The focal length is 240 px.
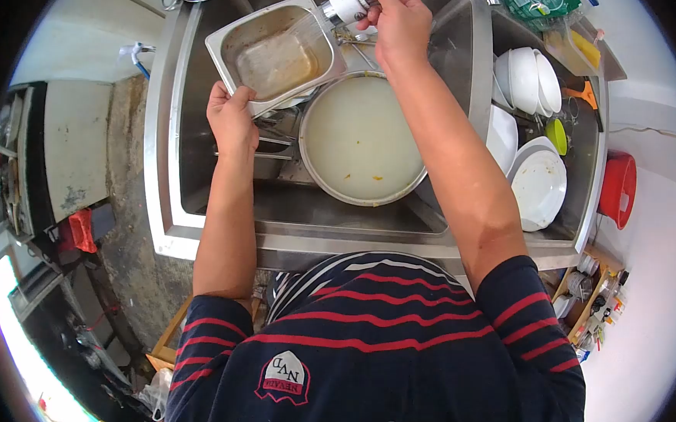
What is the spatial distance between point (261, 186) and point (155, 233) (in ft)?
1.127

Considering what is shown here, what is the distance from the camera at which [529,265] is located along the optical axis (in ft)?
0.665

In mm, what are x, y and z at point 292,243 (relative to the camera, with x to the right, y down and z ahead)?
(-166, 117, 845)

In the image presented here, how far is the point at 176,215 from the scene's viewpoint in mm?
370

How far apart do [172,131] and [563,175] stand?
0.923 metres

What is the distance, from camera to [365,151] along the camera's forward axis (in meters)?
0.457

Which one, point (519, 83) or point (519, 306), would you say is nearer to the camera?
point (519, 306)

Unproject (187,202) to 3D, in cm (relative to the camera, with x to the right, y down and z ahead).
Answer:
(-27.4, -1.6, 37.0)

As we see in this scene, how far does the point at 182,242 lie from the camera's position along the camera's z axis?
372 millimetres

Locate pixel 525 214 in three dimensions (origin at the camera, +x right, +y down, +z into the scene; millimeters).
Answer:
(503, 5, 492)

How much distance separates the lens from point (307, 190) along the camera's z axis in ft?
2.177

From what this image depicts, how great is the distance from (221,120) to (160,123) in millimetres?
158

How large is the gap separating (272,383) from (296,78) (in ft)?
1.466

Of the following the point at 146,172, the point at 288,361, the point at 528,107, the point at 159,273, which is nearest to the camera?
the point at 288,361

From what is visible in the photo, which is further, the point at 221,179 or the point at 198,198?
the point at 198,198

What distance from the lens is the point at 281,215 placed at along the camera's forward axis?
0.652 m

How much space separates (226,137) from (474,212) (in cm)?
32.4

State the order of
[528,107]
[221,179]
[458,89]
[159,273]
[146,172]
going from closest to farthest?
[221,179]
[146,172]
[528,107]
[458,89]
[159,273]

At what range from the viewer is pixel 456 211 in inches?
10.31

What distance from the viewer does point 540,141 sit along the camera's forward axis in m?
0.415

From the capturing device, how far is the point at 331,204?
669 mm

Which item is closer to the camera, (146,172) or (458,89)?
(146,172)

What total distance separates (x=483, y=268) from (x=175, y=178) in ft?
1.627
